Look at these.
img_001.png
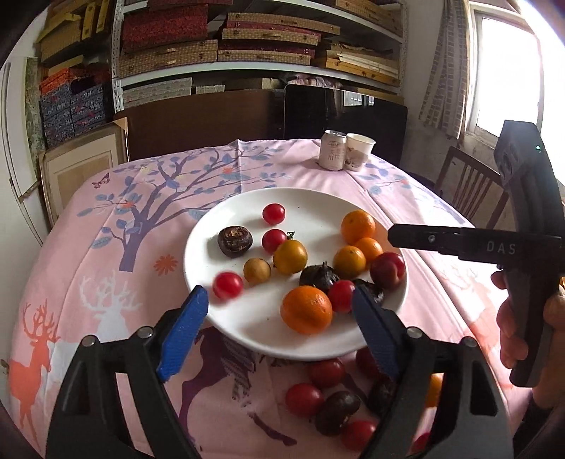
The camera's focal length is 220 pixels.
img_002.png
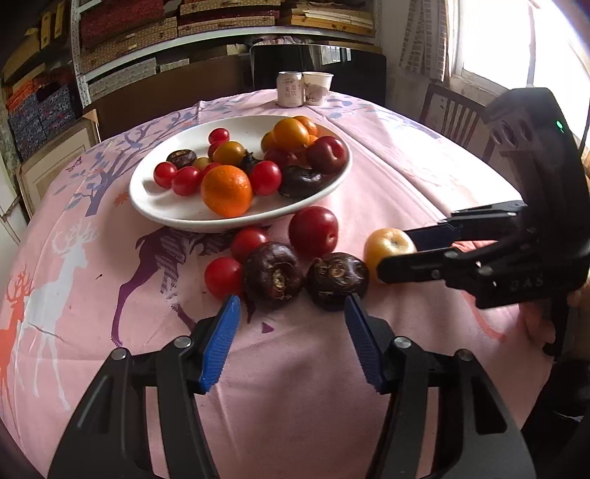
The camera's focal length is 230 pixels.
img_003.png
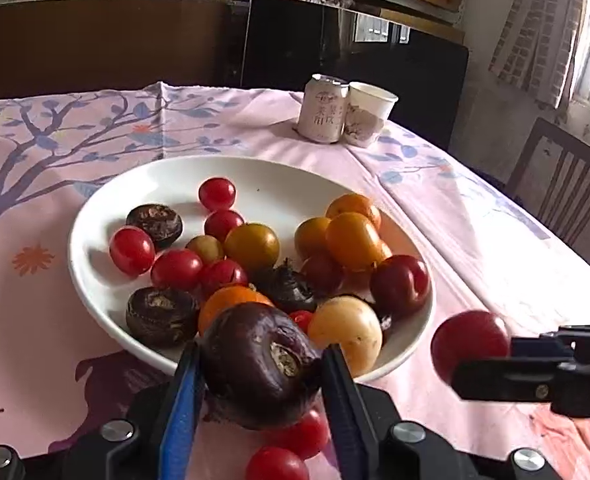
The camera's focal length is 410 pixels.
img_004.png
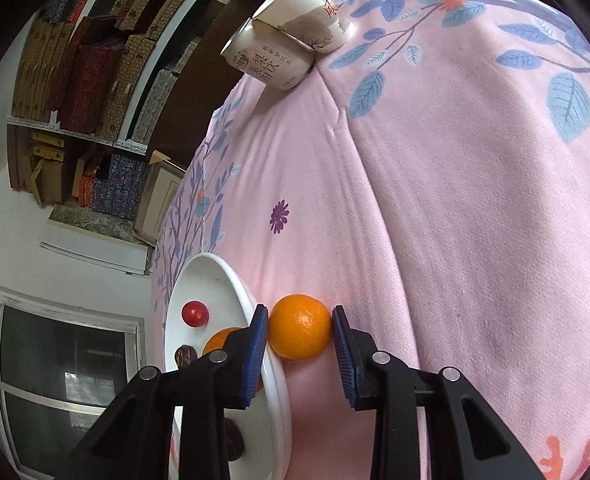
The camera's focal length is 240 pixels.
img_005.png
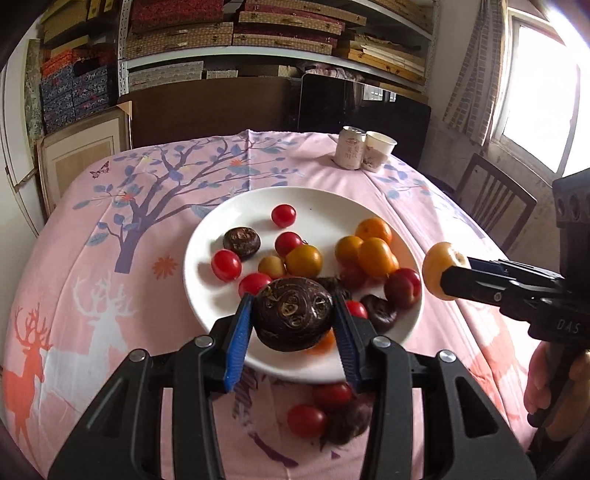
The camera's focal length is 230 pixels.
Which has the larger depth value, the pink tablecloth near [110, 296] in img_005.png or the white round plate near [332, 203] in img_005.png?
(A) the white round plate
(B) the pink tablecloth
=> (A) the white round plate
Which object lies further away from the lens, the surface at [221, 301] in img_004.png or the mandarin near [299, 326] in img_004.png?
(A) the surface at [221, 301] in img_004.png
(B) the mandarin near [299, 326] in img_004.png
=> (A) the surface at [221, 301] in img_004.png
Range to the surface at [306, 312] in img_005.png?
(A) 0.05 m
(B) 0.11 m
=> (B) 0.11 m
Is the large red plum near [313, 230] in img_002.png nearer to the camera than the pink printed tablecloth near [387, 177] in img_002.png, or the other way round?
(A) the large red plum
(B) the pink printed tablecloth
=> (A) the large red plum
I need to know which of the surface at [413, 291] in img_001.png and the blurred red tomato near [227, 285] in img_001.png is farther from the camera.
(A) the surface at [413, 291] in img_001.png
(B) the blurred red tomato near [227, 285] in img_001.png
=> (A) the surface at [413, 291] in img_001.png
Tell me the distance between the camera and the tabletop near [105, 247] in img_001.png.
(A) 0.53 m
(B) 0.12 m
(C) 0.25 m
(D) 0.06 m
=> (C) 0.25 m
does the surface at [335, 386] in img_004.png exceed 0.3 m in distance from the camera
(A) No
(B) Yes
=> (A) No
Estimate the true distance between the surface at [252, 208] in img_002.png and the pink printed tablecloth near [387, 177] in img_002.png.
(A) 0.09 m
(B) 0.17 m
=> (B) 0.17 m
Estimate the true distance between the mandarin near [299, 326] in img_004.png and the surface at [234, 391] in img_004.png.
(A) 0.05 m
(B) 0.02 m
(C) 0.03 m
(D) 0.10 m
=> (A) 0.05 m
